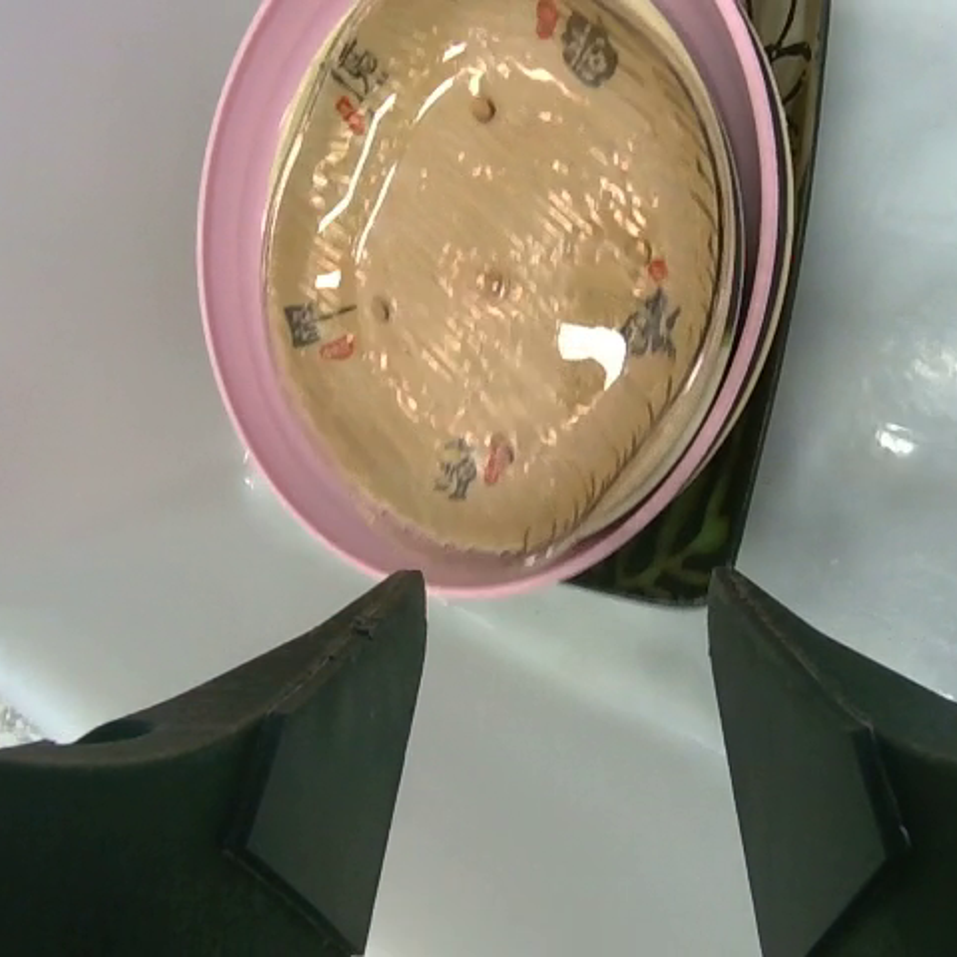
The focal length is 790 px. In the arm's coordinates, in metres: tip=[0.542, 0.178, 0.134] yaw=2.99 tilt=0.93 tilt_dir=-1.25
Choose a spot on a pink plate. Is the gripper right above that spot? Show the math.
Pink plate: at (282, 44)
Spot straight below the gripper: (724, 536)
Error right in the image ≈ -0.130 m
Error up in the image ≈ 0.149 m
Image right, in the arm's axes = (cos(yaw), sin(yaw)) = (cos(2.99), sin(2.99)) = (-0.989, 0.151)
Image up, in the arm's axes = (-sin(yaw), cos(yaw)) = (-0.151, -0.989)
Move = error right · image right + error up · image up = -0.130 · (-0.989, 0.151) + 0.149 · (-0.151, -0.989) = (0.106, -0.167) m
Goal = tip + move = (0.542, 0.178) + (0.106, -0.167) = (0.648, 0.011) m
Distance to move = √(0.106² + (-0.167)²) = 0.198 m
Lined up (within 0.02 m)? 0.198 ≥ 0.02, so no
